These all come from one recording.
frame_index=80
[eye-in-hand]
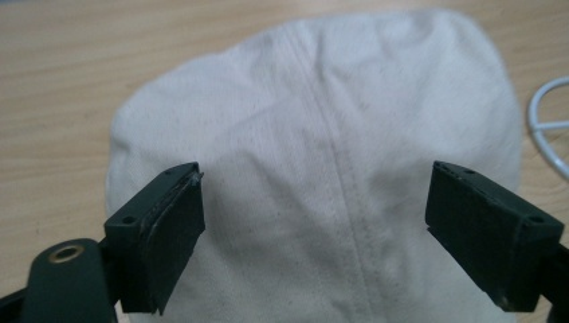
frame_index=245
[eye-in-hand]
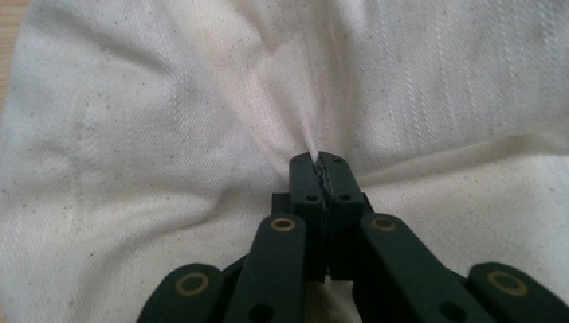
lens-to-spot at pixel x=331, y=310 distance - 0.09 meters
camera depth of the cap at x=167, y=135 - 0.10 meters
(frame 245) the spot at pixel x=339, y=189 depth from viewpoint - 0.08 meters
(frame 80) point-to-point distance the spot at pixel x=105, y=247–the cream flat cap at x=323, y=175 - 0.07 meters
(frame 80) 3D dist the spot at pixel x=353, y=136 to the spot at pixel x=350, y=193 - 0.02 meters
